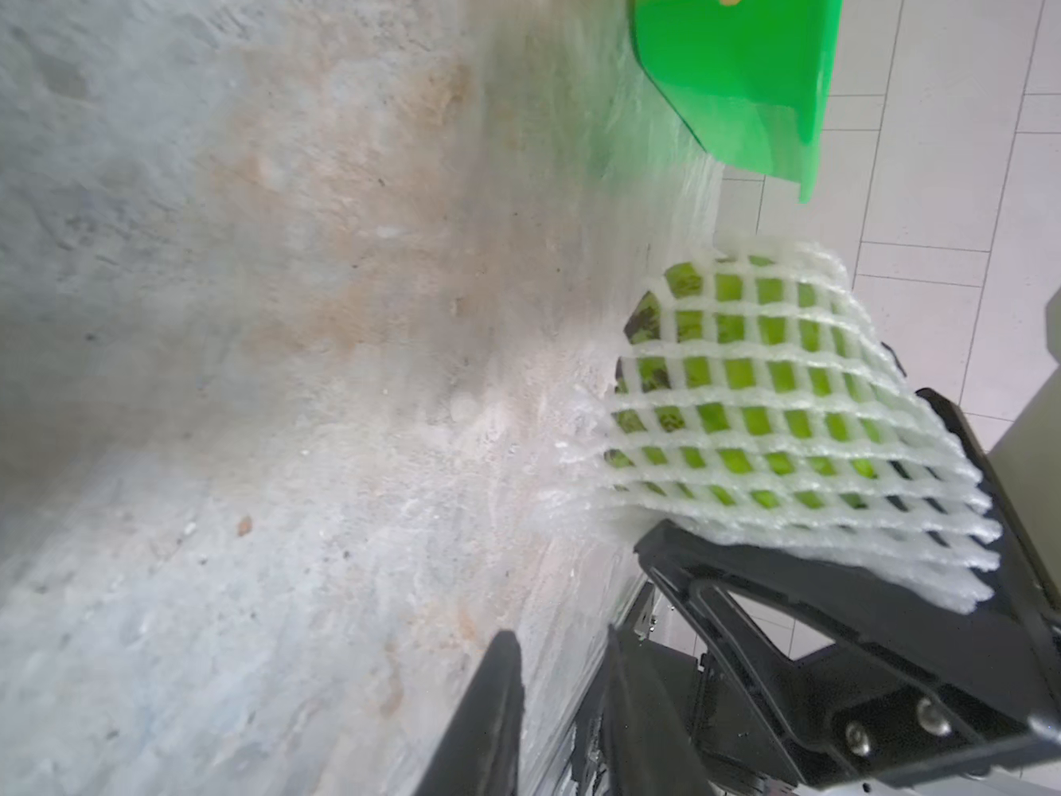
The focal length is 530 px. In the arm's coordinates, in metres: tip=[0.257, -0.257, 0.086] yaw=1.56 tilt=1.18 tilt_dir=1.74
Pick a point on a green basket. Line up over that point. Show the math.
Green basket: pixel (742, 64)
Spot straight below the gripper: (281, 543)
Error right in the image ≈ 0.214 m
Error up in the image ≈ 0.118 m
Image right, in the arm's axes = (cos(yaw), sin(yaw)) = (cos(1.56), sin(1.56)) = (0.011, 1.000)
Image up, in the arm's axes = (-sin(yaw), cos(yaw)) = (-1.000, 0.011)
Move = error right · image right + error up · image up = 0.214 · (0.011, 1.000) + 0.118 · (-1.000, 0.011) = (-0.116, 0.215) m
Goal = tip + move = (0.257, -0.257) + (-0.116, 0.215) = (0.141, -0.042) m
Distance to move = √((-0.116)² + 0.215²) = 0.244 m
Lined up before the move (within 0.02 m)? 0.244 ≥ 0.02, so no
